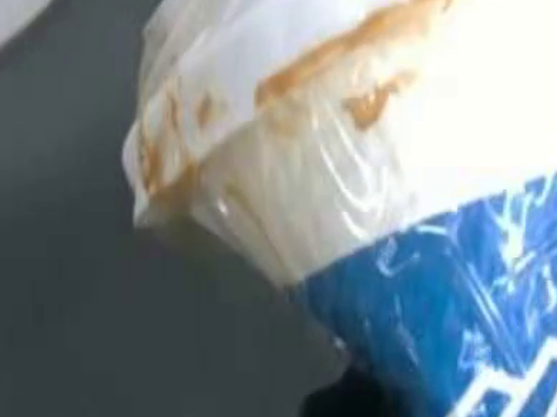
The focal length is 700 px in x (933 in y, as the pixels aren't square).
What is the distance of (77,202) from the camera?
0.227 m

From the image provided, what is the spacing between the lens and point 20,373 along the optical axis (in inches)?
8.01

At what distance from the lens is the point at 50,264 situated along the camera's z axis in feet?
0.715

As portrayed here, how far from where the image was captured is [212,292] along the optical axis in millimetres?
222

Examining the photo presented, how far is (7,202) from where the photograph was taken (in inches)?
8.80

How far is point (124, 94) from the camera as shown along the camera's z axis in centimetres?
24.7

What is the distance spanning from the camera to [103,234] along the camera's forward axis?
224 millimetres

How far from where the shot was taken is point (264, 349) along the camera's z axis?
8.53 inches

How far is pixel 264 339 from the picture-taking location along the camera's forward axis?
0.218 m
